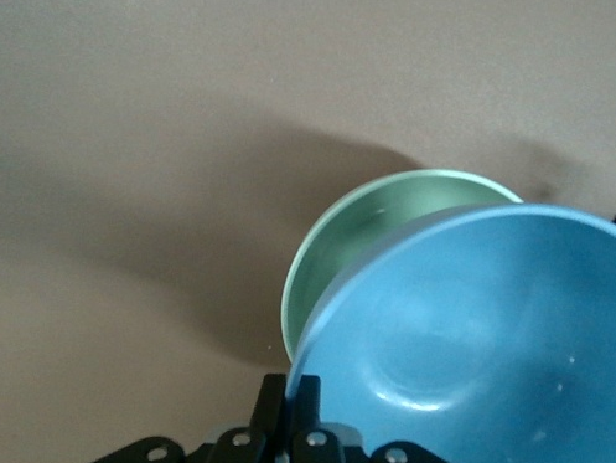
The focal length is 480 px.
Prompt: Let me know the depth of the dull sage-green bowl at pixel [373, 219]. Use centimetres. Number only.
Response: 23.7

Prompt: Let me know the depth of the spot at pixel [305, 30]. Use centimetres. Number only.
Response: 23.5

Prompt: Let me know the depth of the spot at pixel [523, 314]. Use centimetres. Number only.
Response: 17.9

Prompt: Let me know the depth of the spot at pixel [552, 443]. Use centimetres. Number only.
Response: 17.3

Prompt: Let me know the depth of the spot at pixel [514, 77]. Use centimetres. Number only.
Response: 24.9

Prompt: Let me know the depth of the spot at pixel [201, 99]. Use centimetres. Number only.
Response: 24.1

